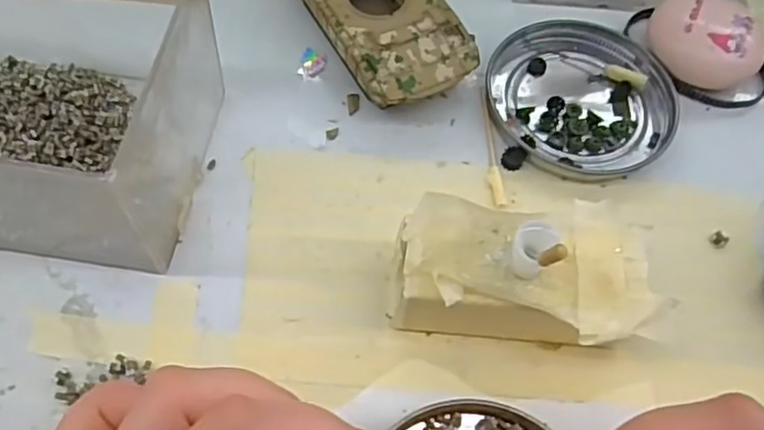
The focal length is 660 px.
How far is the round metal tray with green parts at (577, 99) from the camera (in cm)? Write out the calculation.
Endpoints: (484, 99), (677, 99)
Physical span ≈ 8.3 cm
Span in the image = 677 - 484 = 193 px
Depth = focal length × physical span / span in the image = 660 × 8.3 / 193 = 28.4 cm
